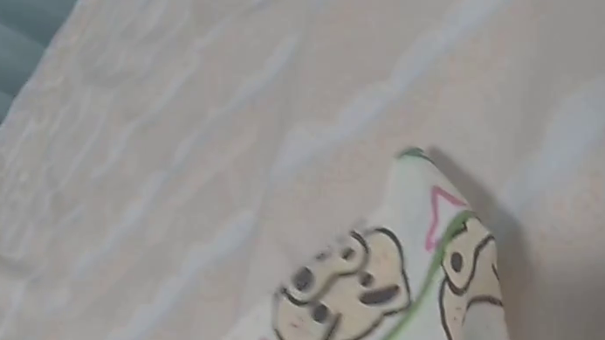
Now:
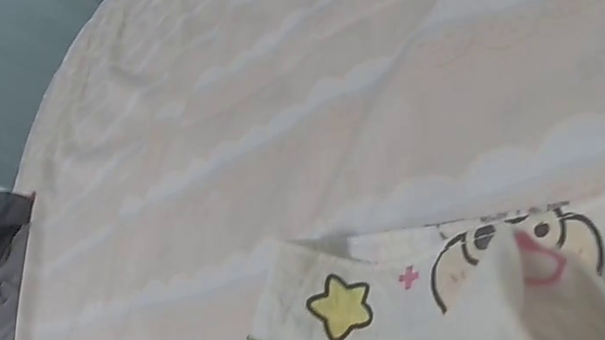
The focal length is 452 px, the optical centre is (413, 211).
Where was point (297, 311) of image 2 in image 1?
moved
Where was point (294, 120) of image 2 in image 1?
[176, 292]
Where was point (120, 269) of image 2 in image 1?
out of view
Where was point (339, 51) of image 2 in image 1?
[202, 211]
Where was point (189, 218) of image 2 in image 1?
out of view
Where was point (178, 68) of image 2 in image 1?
[55, 251]
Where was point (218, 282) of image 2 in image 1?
out of view
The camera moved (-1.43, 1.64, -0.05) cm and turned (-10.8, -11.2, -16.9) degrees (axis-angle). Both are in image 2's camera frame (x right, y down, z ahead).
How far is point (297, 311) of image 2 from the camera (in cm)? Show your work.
In image 1: it moved, so can't triangulate
Depth ≈ 15.0 cm
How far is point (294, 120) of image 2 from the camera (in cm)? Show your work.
In image 1: (176, 292)
Lens distortion: too large to triangulate
Depth ≈ 22.3 cm
